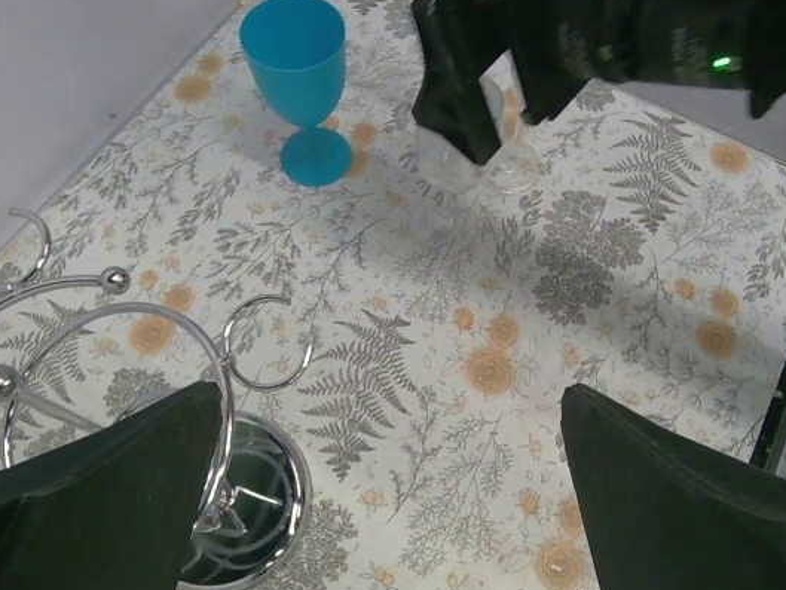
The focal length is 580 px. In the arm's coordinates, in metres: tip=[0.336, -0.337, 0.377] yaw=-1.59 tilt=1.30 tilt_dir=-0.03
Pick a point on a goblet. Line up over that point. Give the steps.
Goblet: at (294, 31)
Going straight down, the gripper lands at: (377, 522)
Error right in the picture ≈ -0.079 m
Error up in the picture ≈ 0.387 m
Picture right, in the arm's axes = (cos(yaw), sin(yaw)) = (cos(-1.59), sin(-1.59)) = (-0.019, -1.000)
Picture up, in the arm's axes = (-sin(yaw), cos(yaw)) = (1.000, -0.019)
Move = error right × picture right + error up × picture up = -0.079 × (-0.019, -1.000) + 0.387 × (1.000, -0.019) = (0.389, 0.072) m
New position = tip + move = (0.336, -0.337) + (0.389, 0.072) = (0.725, -0.265) m
Distance to move = √(0.389² + 0.072²) = 0.396 m
Lined up to begin with (within 0.02 m)? 0.396 ≥ 0.02, so no
